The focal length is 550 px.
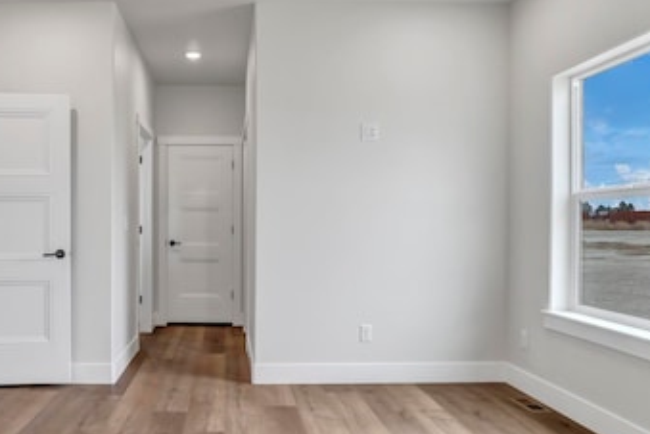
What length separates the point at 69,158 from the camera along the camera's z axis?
11.3ft

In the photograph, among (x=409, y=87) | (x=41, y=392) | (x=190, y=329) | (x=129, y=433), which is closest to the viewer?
(x=129, y=433)

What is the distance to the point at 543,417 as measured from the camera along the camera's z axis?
3257 millimetres

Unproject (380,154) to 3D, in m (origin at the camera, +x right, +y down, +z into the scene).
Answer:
(0.35, -0.42, 3.86)

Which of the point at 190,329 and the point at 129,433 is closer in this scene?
the point at 129,433

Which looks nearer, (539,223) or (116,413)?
(116,413)

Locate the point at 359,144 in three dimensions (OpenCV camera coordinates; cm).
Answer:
(21, -48, 383)

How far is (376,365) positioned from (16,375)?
2.44 meters

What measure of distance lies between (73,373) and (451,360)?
260cm

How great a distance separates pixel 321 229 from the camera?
3.77m

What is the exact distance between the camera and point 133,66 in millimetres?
4437

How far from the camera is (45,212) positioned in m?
3.41

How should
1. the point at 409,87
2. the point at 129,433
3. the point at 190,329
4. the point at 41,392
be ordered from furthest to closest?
the point at 190,329
the point at 409,87
the point at 41,392
the point at 129,433

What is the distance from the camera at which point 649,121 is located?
2.95 m

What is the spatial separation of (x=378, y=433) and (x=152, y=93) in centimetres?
424

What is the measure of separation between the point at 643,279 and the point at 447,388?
138 centimetres

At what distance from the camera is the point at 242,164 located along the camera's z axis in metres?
5.90

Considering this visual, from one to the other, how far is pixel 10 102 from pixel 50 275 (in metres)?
1.17

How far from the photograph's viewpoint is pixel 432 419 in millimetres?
3127

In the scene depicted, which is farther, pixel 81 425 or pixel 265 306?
pixel 265 306

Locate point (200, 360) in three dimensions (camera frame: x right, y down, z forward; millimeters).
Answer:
(-1038, 1178, 4341)

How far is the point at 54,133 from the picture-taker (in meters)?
3.42

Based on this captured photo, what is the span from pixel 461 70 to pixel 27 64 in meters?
2.96
